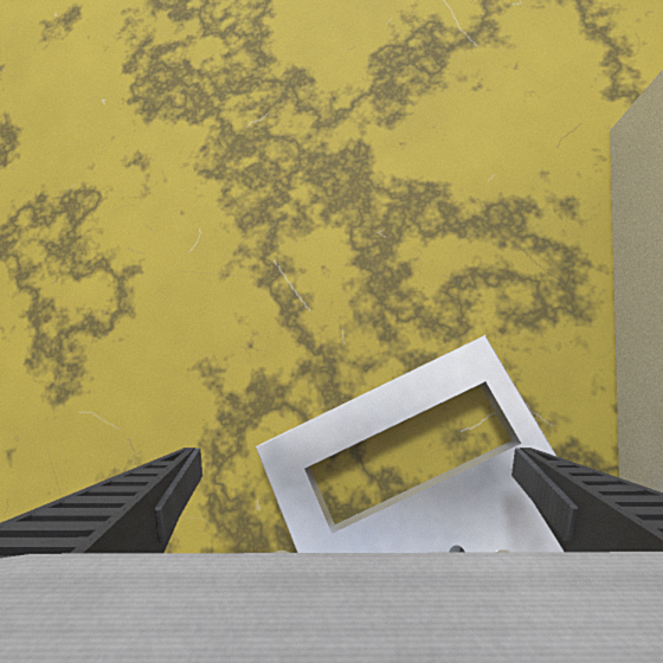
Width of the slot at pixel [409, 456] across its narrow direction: 1.0 inches
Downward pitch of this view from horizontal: 77 degrees
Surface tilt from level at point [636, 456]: 90 degrees
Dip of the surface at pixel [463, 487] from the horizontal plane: 0 degrees
